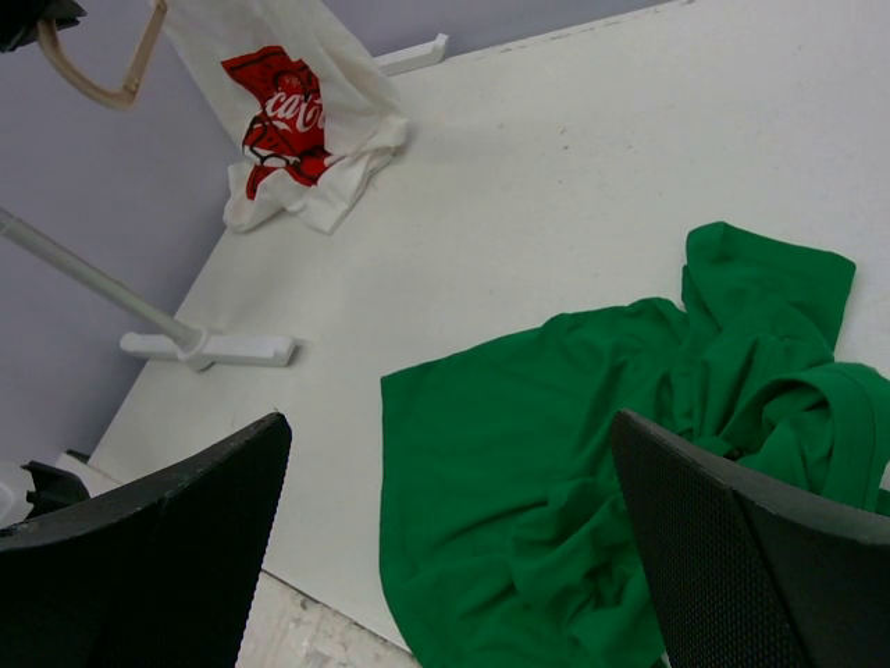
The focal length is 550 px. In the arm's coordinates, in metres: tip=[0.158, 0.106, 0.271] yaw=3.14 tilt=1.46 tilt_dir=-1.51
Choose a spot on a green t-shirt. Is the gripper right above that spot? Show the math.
Green t-shirt: at (511, 569)
Going straight down, the gripper lands at: (664, 567)
Gap right in the image ~ -0.085 m
Gap up in the image ~ 0.000 m
Image right, in the arm's axes = (cos(yaw), sin(yaw)) = (cos(3.14), sin(3.14)) = (-1.000, 0.002)
Image up, in the arm's axes = (-sin(yaw), cos(yaw)) = (-0.002, -1.000)
Move = gap right * image right + gap up * image up = -0.085 * (-1.000, 0.002) + 0.000 * (-0.002, -1.000) = (0.085, 0.000) m
Goal = tip + move = (0.158, 0.106) + (0.085, 0.000) = (0.243, 0.106) m
Distance to move = sqrt(0.085**2 + 0.000**2) = 0.085 m
Lined up (within 0.02 m)? 0.085 >= 0.02, so no
